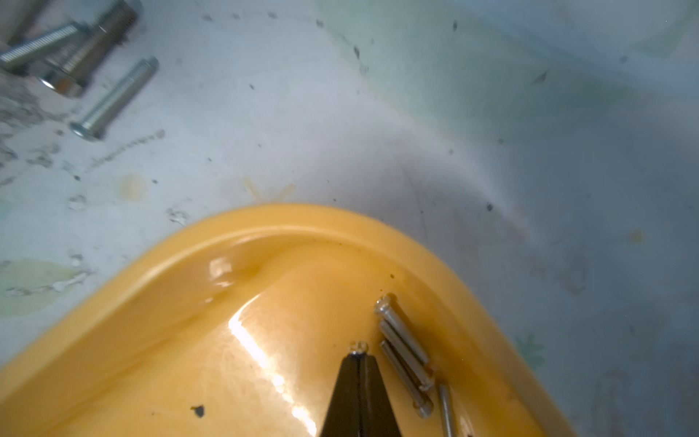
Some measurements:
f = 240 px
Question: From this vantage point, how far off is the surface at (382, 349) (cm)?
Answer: About 11.0 centimetres from the camera.

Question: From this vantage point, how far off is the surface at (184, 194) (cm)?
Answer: Somewhere near 11.5 centimetres.

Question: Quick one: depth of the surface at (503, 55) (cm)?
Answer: 11.7 centimetres from the camera.

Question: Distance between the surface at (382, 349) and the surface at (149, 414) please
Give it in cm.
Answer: ~10.8 centimetres

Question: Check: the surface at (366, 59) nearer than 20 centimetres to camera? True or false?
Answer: true

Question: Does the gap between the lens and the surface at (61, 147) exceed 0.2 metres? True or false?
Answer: false

